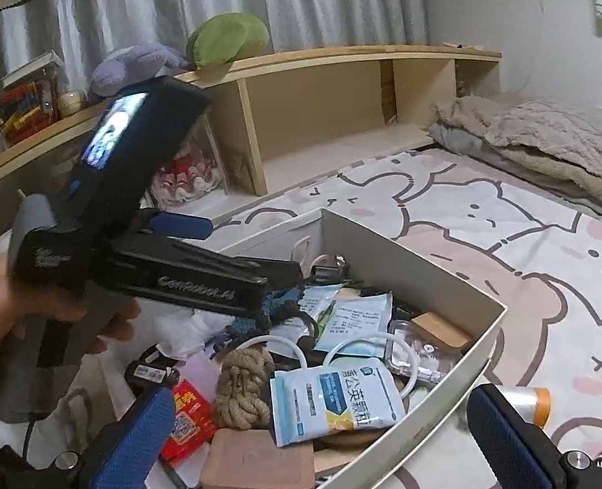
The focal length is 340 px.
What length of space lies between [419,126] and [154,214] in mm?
1049

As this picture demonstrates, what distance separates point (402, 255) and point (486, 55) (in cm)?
108.2

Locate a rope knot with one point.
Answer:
[244, 382]

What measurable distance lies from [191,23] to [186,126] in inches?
32.64

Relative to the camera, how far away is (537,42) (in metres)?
0.863

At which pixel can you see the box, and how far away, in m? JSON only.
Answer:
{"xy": [438, 405], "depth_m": 0.226}

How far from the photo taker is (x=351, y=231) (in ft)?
1.353

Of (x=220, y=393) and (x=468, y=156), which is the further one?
(x=468, y=156)

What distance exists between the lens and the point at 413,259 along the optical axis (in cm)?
34.4

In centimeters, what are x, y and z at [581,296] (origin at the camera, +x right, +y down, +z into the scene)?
(42.3, 6.4, 39.1)

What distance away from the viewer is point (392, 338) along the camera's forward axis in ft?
0.974

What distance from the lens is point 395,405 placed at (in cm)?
22.5

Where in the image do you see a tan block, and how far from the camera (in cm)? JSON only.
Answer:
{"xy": [259, 467], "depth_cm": 19.0}

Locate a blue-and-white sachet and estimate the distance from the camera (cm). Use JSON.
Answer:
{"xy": [336, 405], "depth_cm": 22.9}

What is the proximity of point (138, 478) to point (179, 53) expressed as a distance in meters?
0.665

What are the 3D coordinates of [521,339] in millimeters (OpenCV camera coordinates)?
(279, 113, 360)

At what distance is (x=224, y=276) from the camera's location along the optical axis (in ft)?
0.502

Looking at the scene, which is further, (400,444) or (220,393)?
(220,393)

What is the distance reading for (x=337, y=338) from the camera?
318mm

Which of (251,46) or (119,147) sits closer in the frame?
(119,147)

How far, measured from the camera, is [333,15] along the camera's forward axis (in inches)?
37.48
